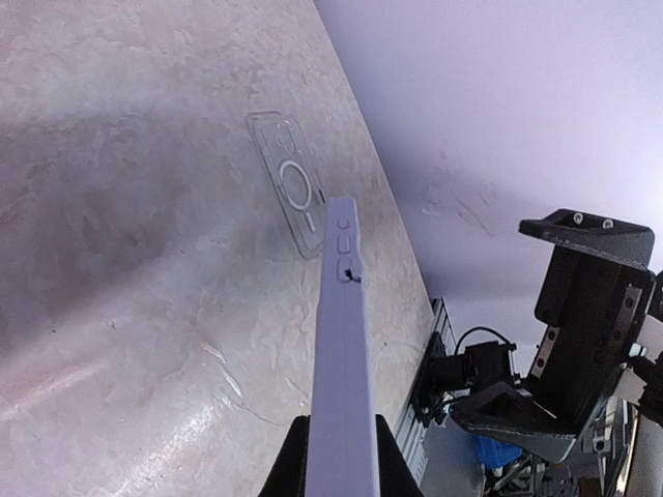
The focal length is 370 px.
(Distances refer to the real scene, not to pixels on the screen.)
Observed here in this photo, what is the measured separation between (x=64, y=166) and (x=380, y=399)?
41.0cm

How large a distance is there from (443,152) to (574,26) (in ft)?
1.206

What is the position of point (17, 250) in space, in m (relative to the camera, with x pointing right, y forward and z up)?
(-0.161, 0.138, 0.000)

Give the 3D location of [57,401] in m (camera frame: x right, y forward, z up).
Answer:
(-0.139, 0.137, -0.077)

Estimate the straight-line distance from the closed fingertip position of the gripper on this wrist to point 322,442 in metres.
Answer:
0.043

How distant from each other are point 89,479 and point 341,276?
177mm

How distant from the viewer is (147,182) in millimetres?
223

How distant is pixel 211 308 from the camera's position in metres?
0.247

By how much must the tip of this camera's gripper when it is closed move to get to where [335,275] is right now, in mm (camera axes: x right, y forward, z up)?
(-1, 3, 44)

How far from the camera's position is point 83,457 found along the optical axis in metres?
0.138

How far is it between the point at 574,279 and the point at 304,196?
28.0 centimetres

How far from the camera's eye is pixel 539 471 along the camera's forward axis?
3.014 m

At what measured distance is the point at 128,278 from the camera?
0.643ft

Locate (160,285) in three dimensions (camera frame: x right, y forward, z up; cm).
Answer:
(-10.9, 21.4, -2.3)

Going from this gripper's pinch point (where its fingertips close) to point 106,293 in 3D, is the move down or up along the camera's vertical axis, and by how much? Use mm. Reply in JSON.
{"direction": "up", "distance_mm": 25}

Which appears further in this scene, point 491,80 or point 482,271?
point 482,271

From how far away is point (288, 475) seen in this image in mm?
64

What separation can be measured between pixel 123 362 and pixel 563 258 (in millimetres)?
268

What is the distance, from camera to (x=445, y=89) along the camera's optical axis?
2.034 feet

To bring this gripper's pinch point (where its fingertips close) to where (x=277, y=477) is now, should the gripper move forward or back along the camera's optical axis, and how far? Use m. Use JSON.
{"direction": "back", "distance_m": 0.030}

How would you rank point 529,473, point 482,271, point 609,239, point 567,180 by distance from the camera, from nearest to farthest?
point 609,239, point 567,180, point 482,271, point 529,473

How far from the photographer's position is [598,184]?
21.83 inches

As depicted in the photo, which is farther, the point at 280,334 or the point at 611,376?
the point at 280,334

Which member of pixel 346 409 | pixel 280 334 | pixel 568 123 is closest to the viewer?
pixel 346 409

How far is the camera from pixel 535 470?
9.990ft

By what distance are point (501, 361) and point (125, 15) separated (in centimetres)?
63.2

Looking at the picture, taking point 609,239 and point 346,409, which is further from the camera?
point 609,239
